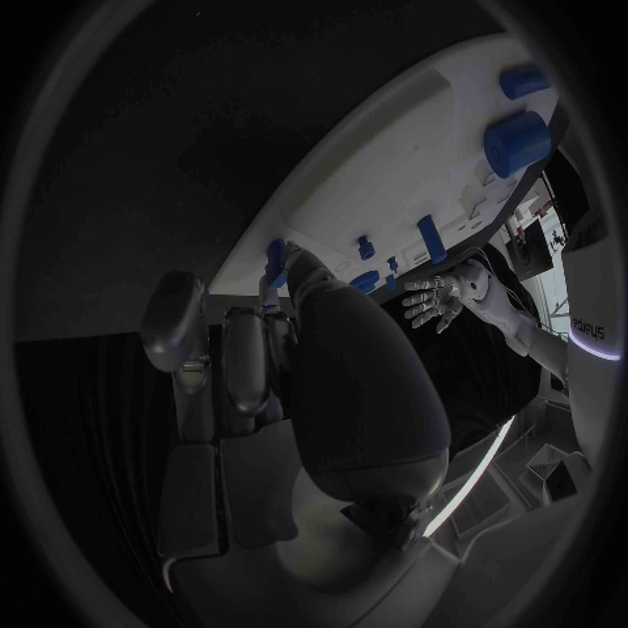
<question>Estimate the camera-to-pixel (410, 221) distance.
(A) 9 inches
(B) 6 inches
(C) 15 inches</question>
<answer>B</answer>
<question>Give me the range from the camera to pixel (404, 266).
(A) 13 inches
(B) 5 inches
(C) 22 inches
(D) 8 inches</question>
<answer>A</answer>
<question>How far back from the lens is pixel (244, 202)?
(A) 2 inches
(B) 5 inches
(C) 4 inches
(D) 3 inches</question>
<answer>C</answer>
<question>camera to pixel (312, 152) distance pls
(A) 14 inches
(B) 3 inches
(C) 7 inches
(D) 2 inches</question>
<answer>B</answer>
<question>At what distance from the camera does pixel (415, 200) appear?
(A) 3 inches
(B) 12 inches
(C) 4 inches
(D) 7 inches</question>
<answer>C</answer>
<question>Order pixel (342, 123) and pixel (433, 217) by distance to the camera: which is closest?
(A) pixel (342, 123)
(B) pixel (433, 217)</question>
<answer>A</answer>
